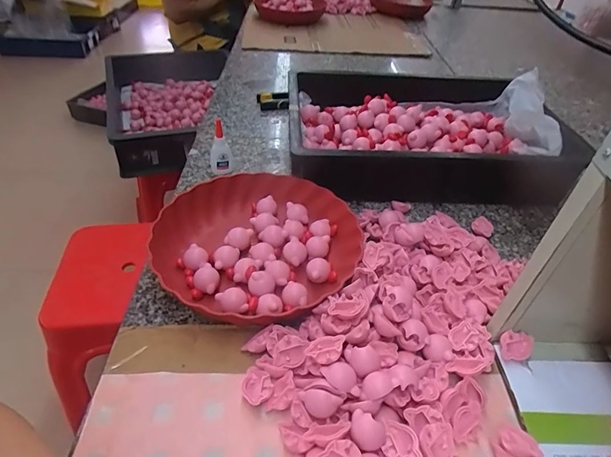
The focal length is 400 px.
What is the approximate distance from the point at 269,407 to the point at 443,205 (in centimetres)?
40.0

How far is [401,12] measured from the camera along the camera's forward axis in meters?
1.33

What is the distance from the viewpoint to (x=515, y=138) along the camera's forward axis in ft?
2.17

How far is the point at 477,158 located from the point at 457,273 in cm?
16.8

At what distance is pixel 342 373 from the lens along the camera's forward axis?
343mm

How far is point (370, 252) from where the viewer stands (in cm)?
45.7

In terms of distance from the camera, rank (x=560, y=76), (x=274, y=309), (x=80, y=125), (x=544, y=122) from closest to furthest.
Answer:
(x=274, y=309)
(x=544, y=122)
(x=560, y=76)
(x=80, y=125)

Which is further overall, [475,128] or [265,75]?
[265,75]

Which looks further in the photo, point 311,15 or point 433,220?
point 311,15

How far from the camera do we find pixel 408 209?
582 mm

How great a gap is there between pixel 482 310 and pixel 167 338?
1.088 feet

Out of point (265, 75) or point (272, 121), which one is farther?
point (265, 75)

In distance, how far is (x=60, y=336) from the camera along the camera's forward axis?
2.317ft

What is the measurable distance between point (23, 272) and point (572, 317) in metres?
1.75

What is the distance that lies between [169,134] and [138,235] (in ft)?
0.87

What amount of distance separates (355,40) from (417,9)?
0.33m

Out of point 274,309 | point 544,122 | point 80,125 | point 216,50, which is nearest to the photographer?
point 274,309

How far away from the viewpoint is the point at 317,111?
26.87 inches

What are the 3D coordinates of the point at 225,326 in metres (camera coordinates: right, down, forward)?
(-0.083, 0.102, 0.419)

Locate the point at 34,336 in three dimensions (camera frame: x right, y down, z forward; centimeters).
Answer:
(-104.5, 41.5, 155.6)

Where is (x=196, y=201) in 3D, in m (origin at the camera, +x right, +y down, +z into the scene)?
(-0.140, -0.034, 0.519)

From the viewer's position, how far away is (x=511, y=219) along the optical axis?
597 mm

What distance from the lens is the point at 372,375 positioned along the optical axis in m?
0.34
